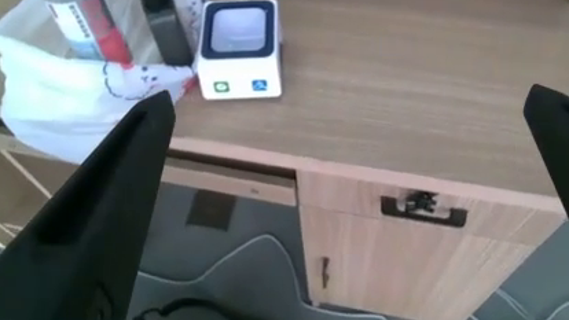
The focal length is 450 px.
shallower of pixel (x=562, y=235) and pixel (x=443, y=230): Pixel (x=443, y=230).
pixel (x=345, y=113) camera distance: 0.536 m.
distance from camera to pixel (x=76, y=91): 0.463 m.
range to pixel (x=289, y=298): 1.176 m.
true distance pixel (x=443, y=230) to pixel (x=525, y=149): 0.164 m.
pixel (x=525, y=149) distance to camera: 0.492 m.
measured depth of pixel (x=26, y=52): 0.487 m.
